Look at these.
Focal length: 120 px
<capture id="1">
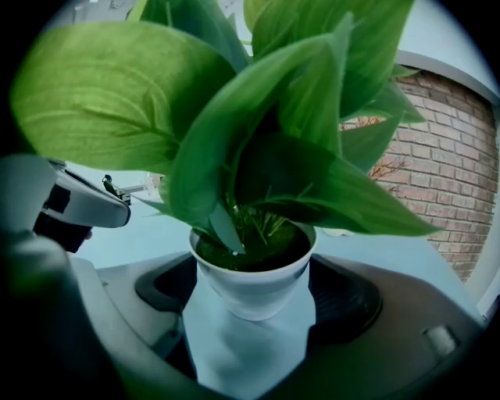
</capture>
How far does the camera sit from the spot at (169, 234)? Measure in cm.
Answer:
24.7 cm
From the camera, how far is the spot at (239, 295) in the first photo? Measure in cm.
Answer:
7.9 cm
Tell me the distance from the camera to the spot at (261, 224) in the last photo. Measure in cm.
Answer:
9.7 cm
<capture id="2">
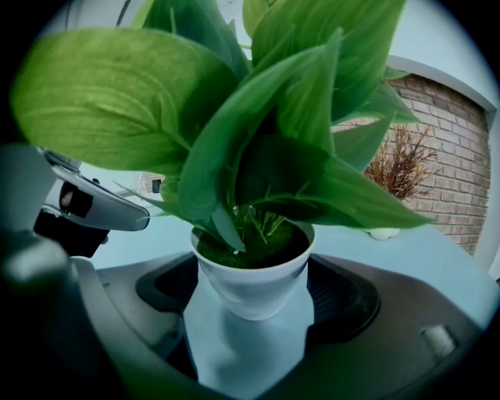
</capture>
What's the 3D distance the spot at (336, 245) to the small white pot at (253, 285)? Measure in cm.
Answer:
21.4 cm
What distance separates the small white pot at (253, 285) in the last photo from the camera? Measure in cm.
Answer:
5.3 cm
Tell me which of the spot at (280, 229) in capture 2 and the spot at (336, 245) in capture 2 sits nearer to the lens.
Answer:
the spot at (280, 229) in capture 2
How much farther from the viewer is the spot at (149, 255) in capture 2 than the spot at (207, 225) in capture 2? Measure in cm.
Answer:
10.9 cm
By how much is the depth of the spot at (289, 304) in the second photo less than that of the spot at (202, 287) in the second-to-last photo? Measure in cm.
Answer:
2.3 cm
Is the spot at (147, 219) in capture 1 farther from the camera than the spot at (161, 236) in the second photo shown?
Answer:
yep
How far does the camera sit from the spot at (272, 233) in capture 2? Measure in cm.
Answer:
7.9 cm
